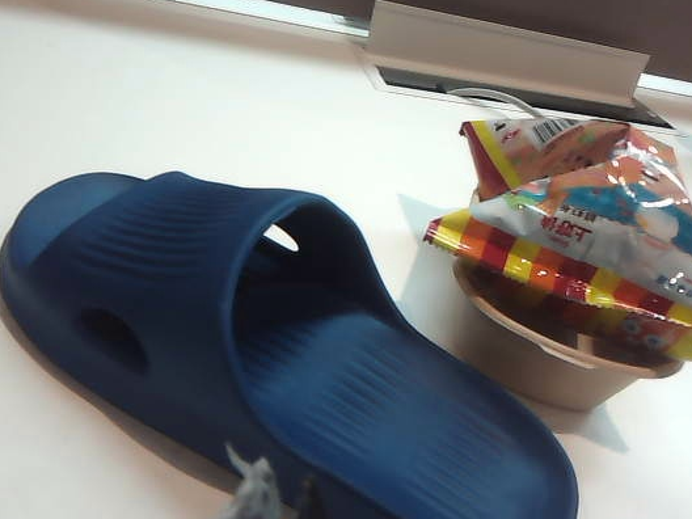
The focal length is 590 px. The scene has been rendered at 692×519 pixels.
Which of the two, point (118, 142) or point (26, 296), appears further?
point (118, 142)

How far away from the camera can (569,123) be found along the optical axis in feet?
1.017

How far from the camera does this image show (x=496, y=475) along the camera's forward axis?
0.228m

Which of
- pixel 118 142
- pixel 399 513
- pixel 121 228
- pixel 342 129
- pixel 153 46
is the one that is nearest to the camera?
pixel 399 513

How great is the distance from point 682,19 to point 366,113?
501mm

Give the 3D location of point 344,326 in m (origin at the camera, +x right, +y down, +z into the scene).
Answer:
(-0.001, 0.030, 0.268)

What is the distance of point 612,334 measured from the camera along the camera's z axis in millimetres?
270

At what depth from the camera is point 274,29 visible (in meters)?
0.654

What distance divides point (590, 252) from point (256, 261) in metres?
0.153

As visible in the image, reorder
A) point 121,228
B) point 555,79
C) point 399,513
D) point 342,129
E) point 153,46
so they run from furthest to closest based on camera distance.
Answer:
1. point 555,79
2. point 153,46
3. point 342,129
4. point 121,228
5. point 399,513

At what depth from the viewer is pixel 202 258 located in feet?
0.699

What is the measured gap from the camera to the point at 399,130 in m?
0.521

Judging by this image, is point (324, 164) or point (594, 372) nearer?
point (594, 372)

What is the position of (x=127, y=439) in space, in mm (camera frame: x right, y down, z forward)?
(-83, 69, 228)

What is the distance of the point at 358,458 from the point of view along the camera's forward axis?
0.711ft

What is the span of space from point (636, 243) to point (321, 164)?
0.798 feet

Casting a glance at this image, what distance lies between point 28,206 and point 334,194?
19.2 cm

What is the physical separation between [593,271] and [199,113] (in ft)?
1.038

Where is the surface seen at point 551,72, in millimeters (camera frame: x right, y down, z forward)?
(252, -229, 734)

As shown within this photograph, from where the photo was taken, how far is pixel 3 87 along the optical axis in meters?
0.413

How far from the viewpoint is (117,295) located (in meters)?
0.222

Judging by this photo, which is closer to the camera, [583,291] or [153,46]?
[583,291]

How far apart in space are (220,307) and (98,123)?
0.265 meters
